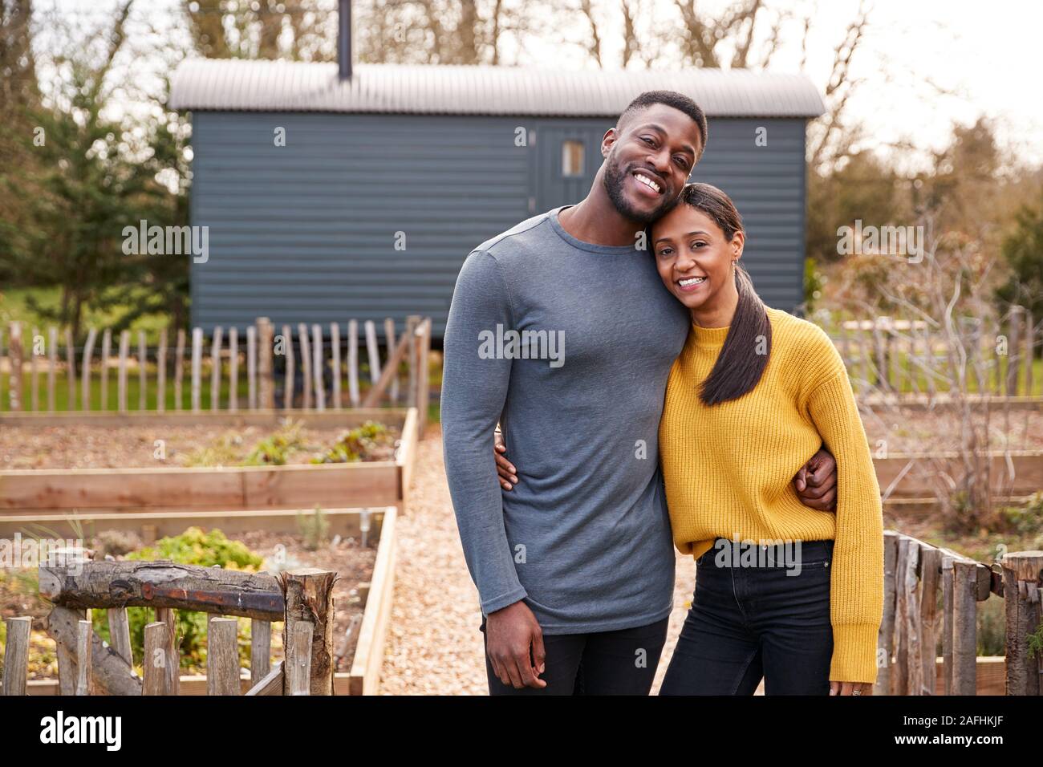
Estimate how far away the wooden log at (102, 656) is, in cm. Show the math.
Endpoints: (56, 606), (136, 695)
Actual span ≈ 37.3 cm
Span in the image = √((136 − 56)² + (695 − 606)²) = 120 px
Focal length ≈ 980 px
Distance from the camera = focal length × actual span ÷ span in the image = 980 × 37.3 ÷ 120 = 304.6 cm
